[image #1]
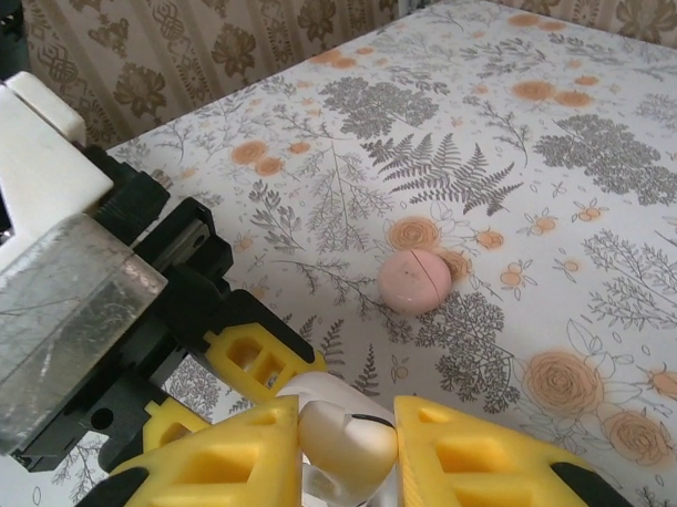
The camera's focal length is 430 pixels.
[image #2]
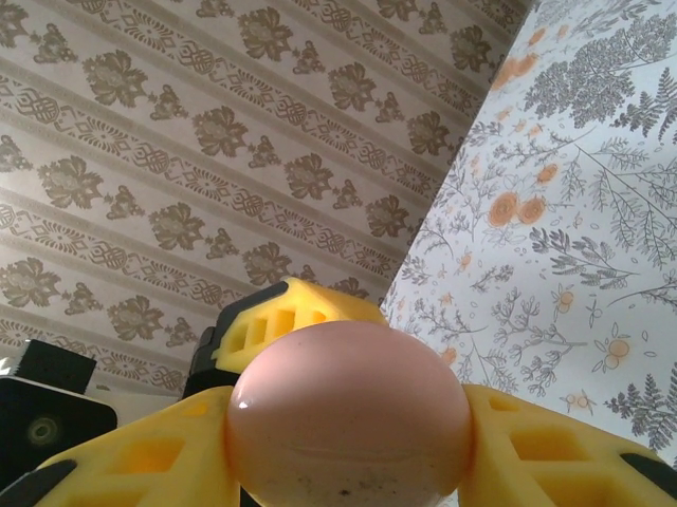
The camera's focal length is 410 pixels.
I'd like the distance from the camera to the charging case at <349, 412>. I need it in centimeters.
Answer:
7.3 centimetres
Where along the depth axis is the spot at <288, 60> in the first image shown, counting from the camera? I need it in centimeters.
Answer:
66.9 centimetres
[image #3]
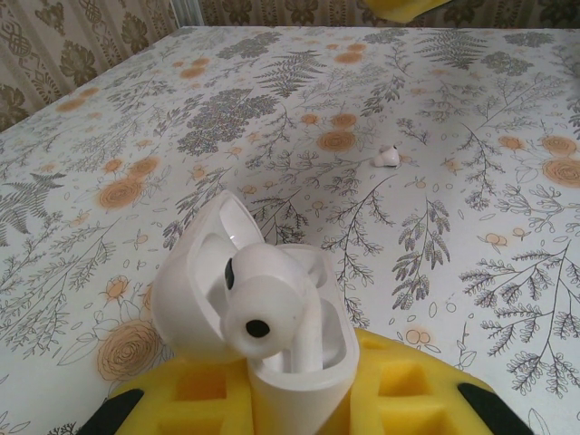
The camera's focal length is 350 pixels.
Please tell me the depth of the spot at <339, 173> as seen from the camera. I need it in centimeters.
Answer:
32.4 centimetres
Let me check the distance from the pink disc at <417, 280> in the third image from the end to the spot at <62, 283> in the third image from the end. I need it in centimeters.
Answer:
22.9 centimetres
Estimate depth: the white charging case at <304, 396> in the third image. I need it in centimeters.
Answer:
5.9 centimetres
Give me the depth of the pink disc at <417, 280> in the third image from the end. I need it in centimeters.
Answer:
28.3 centimetres
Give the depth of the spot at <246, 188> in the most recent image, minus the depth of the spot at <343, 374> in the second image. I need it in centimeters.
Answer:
24.9 centimetres
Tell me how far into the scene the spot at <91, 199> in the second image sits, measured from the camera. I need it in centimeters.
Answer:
52.6 centimetres
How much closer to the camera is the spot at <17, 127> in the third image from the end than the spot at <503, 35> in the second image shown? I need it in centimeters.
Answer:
54.5 centimetres
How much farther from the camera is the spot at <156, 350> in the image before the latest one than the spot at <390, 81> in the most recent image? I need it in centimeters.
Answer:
14.5 centimetres
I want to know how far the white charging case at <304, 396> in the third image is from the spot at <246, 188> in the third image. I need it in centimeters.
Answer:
27.4 centimetres
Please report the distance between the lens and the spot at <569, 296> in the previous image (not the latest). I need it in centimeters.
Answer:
31.9 centimetres
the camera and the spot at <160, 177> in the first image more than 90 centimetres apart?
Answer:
No
